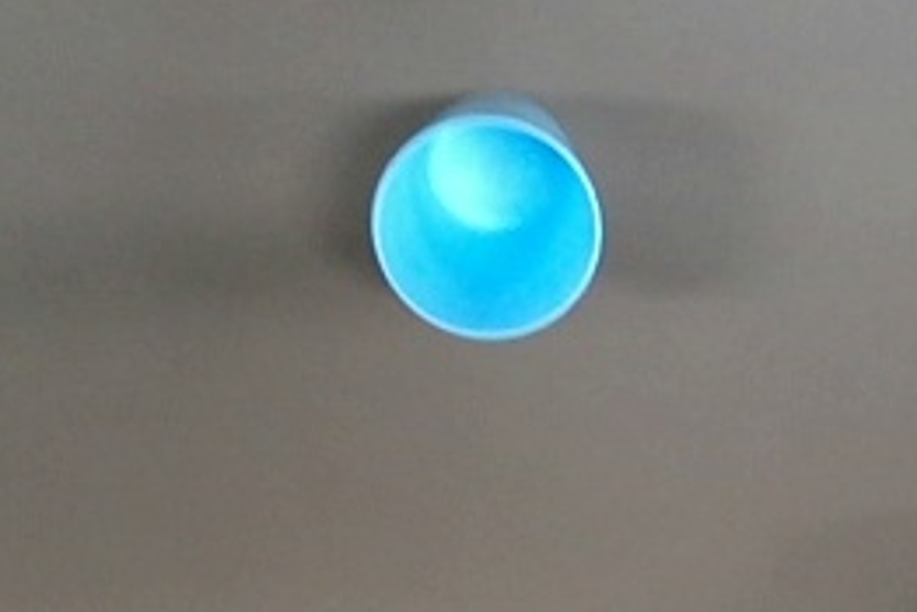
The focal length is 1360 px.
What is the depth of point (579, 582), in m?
0.612
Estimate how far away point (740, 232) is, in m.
0.543
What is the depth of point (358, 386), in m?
0.573
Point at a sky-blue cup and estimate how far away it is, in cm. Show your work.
Location: (488, 204)
Edge pixels: (392, 281), (582, 168)
Size in pixels = √((582 - 392)² + (281 - 168)²) = 221 px
Physical size ≈ 8.4 cm
Distance = focal length × physical size / size in pixels = 1360 × 8.4 / 221 = 51.7 cm
